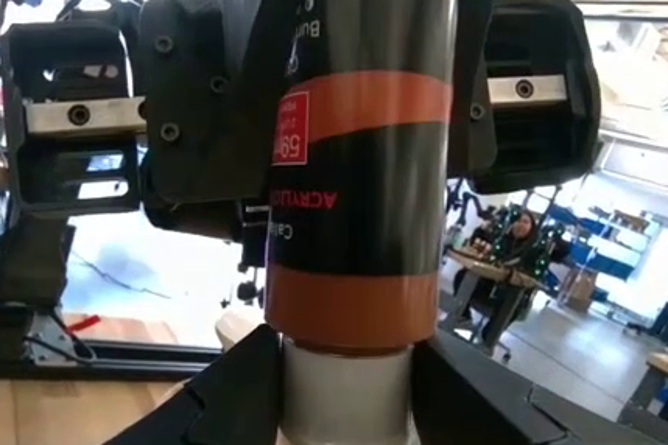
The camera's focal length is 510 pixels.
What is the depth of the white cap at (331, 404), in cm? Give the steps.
Physical size ≈ 2.3 cm
Opposite edges: (284, 403), (409, 408)
Size in pixels = √((409 − 284)² + (408 − 403)²) = 125 px
Depth = focal length × physical size / size in pixels = 510 × 2.3 / 125 = 9.4 cm
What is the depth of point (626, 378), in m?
4.617
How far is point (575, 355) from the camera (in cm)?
492.3
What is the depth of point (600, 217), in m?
5.146
